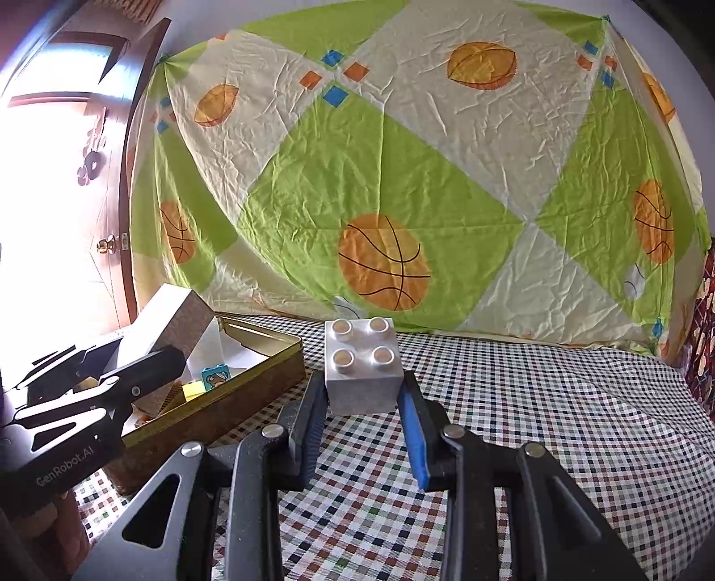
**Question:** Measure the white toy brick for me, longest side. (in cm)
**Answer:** 4.3

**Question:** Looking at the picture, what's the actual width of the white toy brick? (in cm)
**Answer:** 3.0

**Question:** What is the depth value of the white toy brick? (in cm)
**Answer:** 10.6

